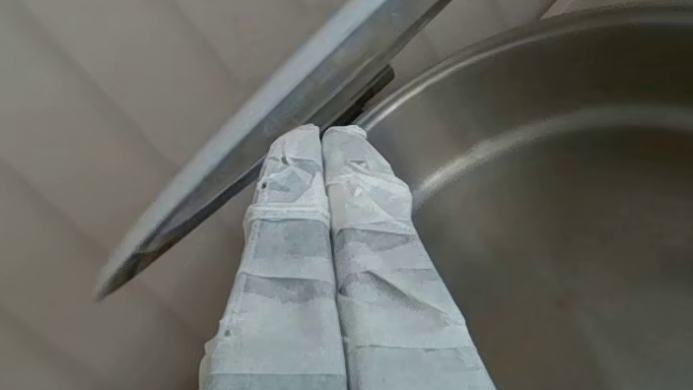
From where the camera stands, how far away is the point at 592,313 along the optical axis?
0.384 m

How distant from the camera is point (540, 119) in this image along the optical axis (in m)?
0.437

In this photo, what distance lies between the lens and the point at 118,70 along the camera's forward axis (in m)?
0.395

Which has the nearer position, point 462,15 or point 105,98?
point 105,98

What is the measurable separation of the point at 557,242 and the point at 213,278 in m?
0.244

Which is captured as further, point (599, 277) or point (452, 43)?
point (452, 43)

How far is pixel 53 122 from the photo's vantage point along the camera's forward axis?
380mm

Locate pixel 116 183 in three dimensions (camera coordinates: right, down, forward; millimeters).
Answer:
(-156, -8, 418)

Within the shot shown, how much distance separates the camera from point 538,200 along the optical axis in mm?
429

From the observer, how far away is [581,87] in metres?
0.422

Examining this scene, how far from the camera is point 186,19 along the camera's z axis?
410 mm

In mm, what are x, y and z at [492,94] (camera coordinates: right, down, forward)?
(93, -66, 433)

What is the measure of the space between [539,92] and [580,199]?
0.073 metres

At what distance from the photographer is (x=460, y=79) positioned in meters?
0.427

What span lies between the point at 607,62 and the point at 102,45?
30.9 centimetres

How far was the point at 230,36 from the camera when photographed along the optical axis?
1.422 ft

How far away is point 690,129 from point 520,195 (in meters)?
0.101

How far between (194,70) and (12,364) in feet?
0.779

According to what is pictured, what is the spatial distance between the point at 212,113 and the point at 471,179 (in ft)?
0.607

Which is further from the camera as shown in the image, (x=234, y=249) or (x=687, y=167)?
(x=234, y=249)

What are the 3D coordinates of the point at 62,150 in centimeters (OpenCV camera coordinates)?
(-18.1, -2.9, 38.9)
